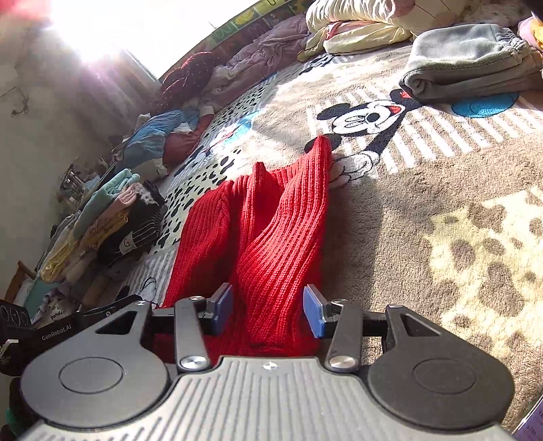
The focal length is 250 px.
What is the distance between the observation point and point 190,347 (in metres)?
0.06

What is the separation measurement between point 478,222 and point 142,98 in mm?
2138

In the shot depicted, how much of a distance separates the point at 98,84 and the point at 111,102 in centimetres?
20.2

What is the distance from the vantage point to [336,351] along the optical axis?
61 mm

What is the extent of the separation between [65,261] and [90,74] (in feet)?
5.44

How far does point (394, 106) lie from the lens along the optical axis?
0.32 m

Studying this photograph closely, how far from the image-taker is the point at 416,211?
0.20 m

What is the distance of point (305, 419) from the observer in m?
0.04

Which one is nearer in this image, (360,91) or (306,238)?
(306,238)

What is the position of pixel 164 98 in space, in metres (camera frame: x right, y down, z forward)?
(-0.538, -0.673, 1.105)

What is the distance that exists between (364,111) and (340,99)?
107mm

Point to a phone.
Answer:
(531, 424)

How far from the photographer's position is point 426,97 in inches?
10.73

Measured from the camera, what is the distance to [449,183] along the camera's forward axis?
0.20m

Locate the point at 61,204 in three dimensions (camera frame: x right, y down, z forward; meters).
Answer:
(-1.382, -0.162, 1.263)

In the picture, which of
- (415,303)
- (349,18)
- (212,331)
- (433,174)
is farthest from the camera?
(349,18)

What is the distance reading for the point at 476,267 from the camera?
0.14 meters

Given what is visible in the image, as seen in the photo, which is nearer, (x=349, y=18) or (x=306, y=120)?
(x=306, y=120)
